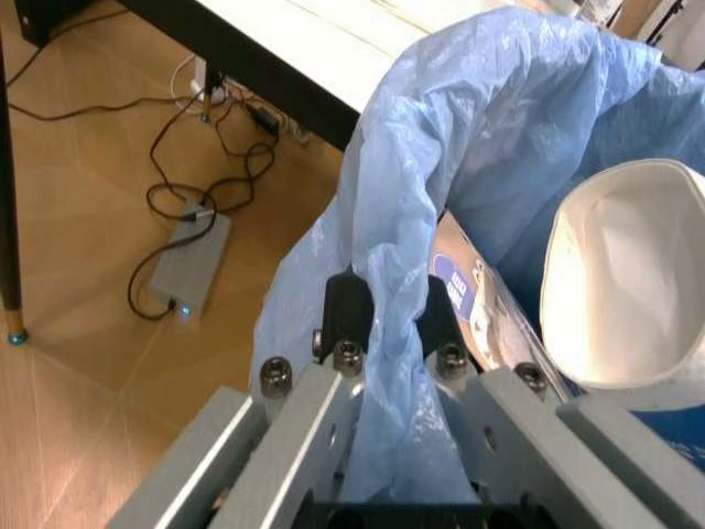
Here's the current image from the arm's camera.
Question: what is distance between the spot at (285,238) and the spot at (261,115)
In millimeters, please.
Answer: 451 millimetres

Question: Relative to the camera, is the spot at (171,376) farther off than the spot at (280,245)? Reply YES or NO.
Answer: NO

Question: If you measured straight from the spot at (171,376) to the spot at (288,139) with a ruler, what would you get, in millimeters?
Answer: 822 millimetres

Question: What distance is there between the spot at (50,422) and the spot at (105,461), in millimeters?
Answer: 128 millimetres

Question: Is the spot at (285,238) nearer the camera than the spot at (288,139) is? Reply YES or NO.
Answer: YES

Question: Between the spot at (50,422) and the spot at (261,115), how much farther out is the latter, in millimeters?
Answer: 662 millimetres

